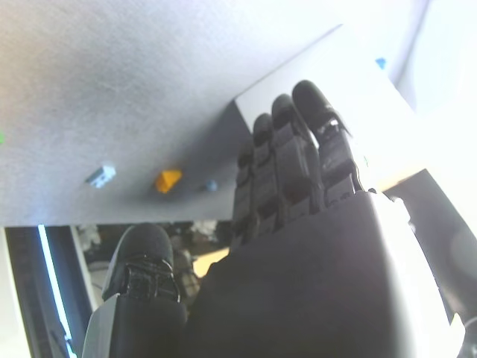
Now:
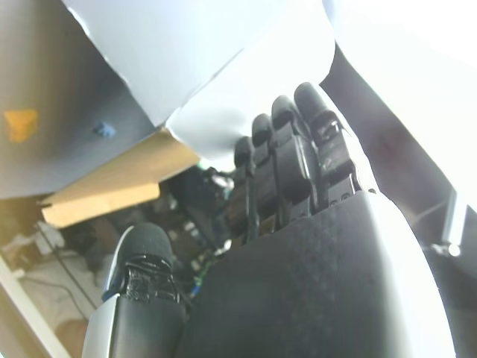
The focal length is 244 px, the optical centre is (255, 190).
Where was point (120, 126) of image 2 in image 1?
[222, 184]
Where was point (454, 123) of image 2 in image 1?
out of view
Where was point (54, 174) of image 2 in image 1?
[162, 210]
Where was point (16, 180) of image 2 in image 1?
[138, 212]
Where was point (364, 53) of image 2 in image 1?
[439, 162]
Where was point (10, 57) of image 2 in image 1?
[187, 143]
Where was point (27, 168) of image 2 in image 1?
[150, 205]
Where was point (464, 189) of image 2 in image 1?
out of view
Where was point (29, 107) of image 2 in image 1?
[178, 169]
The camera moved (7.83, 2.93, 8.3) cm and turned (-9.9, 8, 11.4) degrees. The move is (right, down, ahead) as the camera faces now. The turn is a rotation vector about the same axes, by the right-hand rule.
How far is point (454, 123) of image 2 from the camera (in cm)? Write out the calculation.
Match in image 1: out of view, so can't triangulate
Depth by eye: about 36.1 cm
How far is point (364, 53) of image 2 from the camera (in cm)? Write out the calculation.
Match in image 1: (439, 162)
Lens distortion: small
Without the rotation = (439, 162) rotated by (9.9, -8, -11.4) degrees = (385, 91)
Disparity in y = 91 - 53 = 38 px
Pixels from centre = 91 - 190 = -99 px
Depth = (focal length * move down - pixels from centre * move ahead) / disparity = (244 * 2.93 - (-99) * 8.3) / 38 = (714.92 - (-821.7)) / 38 = 1536.62 / 38 = 40.4 cm
